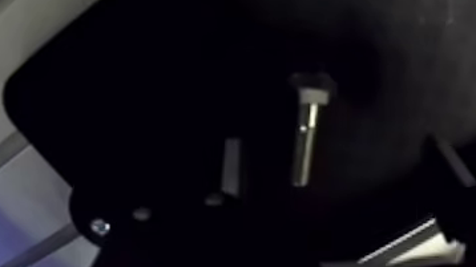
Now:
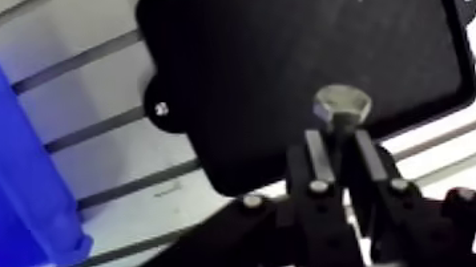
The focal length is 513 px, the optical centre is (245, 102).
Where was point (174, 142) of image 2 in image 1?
hidden
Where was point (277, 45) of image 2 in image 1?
[247, 100]
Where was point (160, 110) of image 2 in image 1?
[98, 230]
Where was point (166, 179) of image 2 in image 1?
out of view
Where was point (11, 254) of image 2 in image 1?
out of view
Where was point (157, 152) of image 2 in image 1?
out of view
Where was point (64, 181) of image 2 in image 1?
out of view
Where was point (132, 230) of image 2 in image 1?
out of view
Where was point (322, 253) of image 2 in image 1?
on the gripper
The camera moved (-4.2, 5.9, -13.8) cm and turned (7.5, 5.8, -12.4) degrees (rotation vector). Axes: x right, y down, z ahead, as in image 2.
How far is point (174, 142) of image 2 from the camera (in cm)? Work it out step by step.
Same point in image 1: hidden, so can't triangulate
Estimated depth ≈ 35.5 cm
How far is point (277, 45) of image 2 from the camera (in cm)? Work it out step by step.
Same point in image 1: (247, 100)
Lens distortion: small
With the camera's turn undone = (247, 100) rotated by (-7.5, -5.8, 12.4) degrees = (188, 162)
Parallax in y = 162 - 45 = 117 px
Pixels from centre = 162 - 102 = 60 px
Depth = (focal length × move down - pixels from centre × move ahead) / parallax = (513 × 5.9 - 60 × (-13.8)) / 117 = (3026.7 - (-828)) / 117 = 3854.7 / 117 = 32.9 cm
